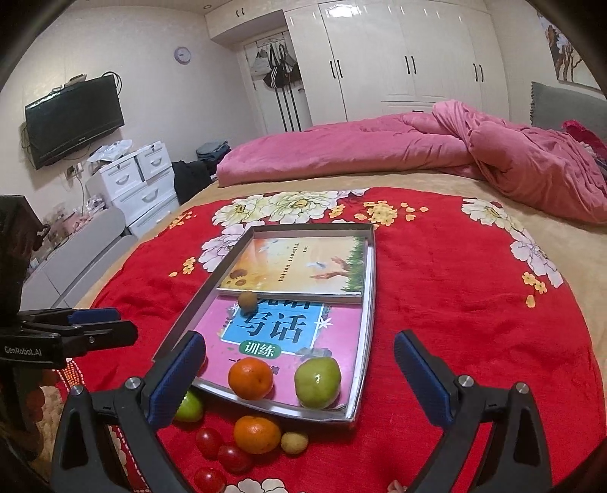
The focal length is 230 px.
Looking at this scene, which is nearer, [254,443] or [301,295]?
[254,443]

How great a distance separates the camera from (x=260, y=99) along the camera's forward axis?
8.922ft

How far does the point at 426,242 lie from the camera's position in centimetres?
32.0

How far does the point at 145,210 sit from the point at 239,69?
2.73 meters

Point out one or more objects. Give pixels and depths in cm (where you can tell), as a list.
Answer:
- small brown fruit (247,300): 28.4 cm
- wall television (74,117)
- green fruit (317,382): 16.6 cm
- pink duvet (417,144): 57.8 cm
- small yellow fruit (294,441): 15.0 cm
- shallow grey tray (370,303): 24.1 cm

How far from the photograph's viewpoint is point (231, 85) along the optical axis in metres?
2.33

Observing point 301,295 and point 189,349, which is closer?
point 189,349

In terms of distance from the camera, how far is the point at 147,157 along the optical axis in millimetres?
1166

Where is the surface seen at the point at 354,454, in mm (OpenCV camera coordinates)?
(43, 154, 140)

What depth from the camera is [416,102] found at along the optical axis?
1.80m

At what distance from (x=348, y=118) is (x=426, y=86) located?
99.8 centimetres

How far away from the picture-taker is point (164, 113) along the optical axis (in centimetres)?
153.3

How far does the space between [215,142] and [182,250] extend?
213.5 cm

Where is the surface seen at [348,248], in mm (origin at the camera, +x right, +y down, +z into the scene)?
(72, -26, 353)

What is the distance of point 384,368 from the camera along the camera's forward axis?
7.75 inches

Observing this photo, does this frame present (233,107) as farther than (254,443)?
Yes

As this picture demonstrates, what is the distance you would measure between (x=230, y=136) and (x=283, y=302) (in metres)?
2.90

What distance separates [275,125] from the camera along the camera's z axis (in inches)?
117.45
